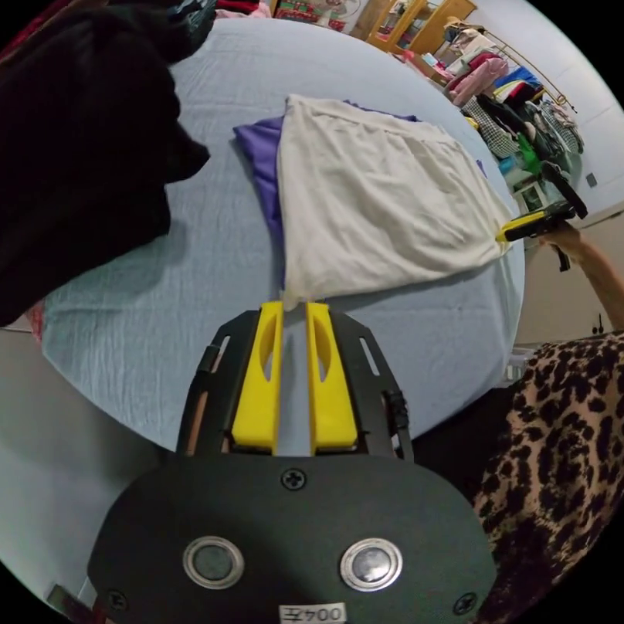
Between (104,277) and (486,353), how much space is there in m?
0.522

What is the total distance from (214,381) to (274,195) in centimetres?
19.2

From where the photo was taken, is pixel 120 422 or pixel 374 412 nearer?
pixel 374 412

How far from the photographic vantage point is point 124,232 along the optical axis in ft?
0.401

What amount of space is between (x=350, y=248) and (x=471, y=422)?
0.322m

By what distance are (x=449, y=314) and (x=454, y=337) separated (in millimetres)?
32

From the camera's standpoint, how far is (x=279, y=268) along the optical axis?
201 mm

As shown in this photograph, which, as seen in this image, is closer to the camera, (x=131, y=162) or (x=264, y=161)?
(x=131, y=162)

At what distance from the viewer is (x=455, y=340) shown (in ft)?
0.882

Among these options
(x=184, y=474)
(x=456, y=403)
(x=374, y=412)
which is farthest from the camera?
(x=456, y=403)

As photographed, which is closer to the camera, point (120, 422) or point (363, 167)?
point (120, 422)

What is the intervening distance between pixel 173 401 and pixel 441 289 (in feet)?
1.101

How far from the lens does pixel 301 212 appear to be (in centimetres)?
19.5

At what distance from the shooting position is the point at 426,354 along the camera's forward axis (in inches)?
9.73

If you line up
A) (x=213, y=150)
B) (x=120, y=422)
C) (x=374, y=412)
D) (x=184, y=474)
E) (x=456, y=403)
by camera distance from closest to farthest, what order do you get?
1. (x=184, y=474)
2. (x=374, y=412)
3. (x=120, y=422)
4. (x=213, y=150)
5. (x=456, y=403)

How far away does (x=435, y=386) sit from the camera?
24.9 cm

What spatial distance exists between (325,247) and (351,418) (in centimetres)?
16.2

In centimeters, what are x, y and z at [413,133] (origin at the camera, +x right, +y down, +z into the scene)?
(19.7, -32.8, 29.8)

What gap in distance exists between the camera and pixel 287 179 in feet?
0.642

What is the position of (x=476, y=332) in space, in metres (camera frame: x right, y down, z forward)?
(0.263, 0.033, 0.291)

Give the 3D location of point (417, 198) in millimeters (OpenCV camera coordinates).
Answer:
(143, -149, 250)

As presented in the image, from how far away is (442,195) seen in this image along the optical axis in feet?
0.923

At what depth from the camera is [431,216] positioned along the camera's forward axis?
25.0 centimetres
